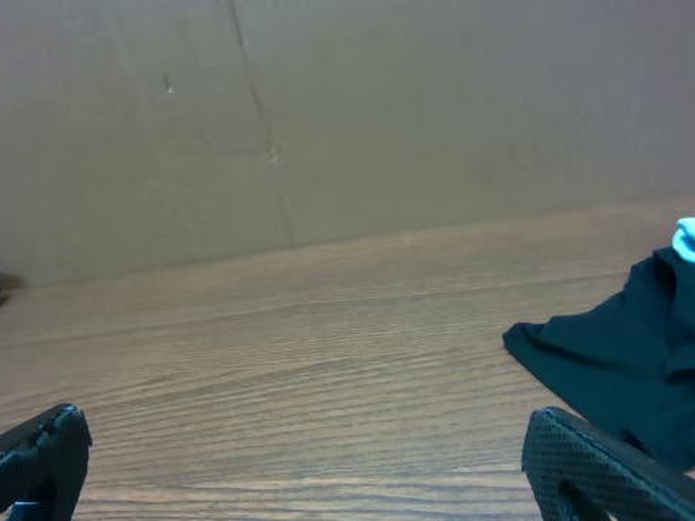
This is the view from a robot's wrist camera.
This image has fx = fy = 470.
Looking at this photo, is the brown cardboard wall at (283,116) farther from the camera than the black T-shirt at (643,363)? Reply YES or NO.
YES.
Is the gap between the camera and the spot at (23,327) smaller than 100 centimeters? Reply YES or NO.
YES.
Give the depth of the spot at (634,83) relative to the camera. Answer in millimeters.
543
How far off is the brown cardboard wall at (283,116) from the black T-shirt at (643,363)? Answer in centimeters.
43.1
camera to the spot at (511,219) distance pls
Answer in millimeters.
612
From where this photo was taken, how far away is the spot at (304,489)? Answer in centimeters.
29.9
